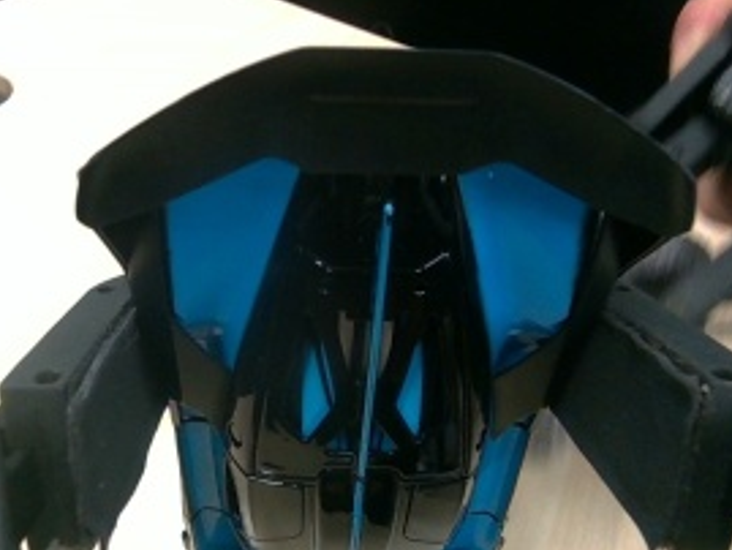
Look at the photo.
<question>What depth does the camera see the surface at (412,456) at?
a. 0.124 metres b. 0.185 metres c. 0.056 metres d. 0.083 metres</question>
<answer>d. 0.083 metres</answer>
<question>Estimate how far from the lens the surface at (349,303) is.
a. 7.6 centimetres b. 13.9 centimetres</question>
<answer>a. 7.6 centimetres</answer>
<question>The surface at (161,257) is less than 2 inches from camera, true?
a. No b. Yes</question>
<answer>a. No</answer>
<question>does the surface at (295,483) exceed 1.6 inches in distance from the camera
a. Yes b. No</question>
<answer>a. Yes</answer>
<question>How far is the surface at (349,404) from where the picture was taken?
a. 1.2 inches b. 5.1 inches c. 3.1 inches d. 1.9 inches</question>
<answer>c. 3.1 inches</answer>
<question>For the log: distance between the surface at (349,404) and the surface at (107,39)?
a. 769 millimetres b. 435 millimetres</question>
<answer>b. 435 millimetres</answer>
